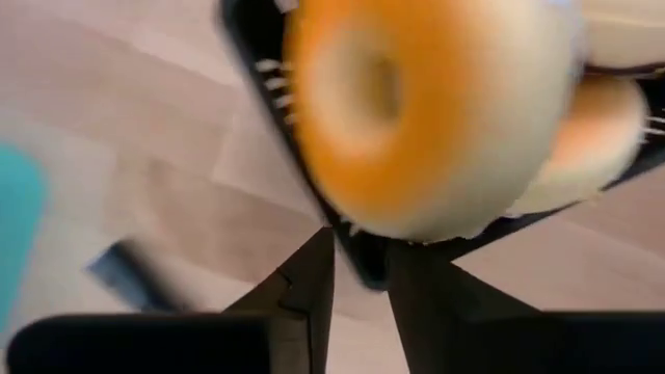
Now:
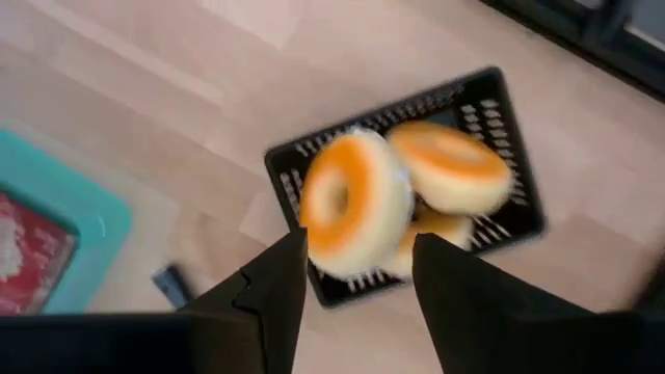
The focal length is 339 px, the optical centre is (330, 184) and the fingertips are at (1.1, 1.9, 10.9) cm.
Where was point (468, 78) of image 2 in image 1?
out of view
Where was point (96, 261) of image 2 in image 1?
[5, 249]
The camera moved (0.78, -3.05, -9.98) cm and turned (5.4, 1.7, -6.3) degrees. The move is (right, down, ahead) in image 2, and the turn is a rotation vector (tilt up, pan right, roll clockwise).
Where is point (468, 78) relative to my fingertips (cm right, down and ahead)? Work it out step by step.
In image 1: out of view, so can't triangulate
Depth by eye ≈ 21.1 cm
Right of the camera = (x - centre x) * depth / focal length = (468 - 330) * 21.1 / 339 = 8.6 cm
Down from the camera = (y - centre y) * depth / focal length = (78 - 184) * 21.1 / 339 = -6.6 cm
Offset = (right, down, depth) - fingertips = (8.6, -6.6, 21.1) - (1.1, 1.9, 10.9) = (7.5, -8.5, 10.2) cm
Between the fingers? no
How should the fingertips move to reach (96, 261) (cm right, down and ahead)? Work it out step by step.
In image 1: (5, 249)
Lens distortion: small
Corrected for the turn = (5, 249) rotated by (-5.4, -1.7, 6.3) degrees = (-28, 246)
Disparity in x = -28 - 96 = -124 px
Pixels from centre = -28 - 330 = -358 px
Depth = (focal length * move right - pixels from centre * move ahead) / disparity = (339 * 0.78 - (-358) * (-9.98)) / (-124) = (264.42 - 3572.84) / (-124) = -3308.42 / (-124) = 26.7 cm
Right of the camera ≈ -18.7 cm
Down from the camera ≈ 6.1 cm
Offset = (right, down, depth) - fingertips = (-18.7, 6.1, 26.7) - (1.1, 1.9, 10.9) = (-19.8, 4.2, 15.8) cm
Between the fingers? no
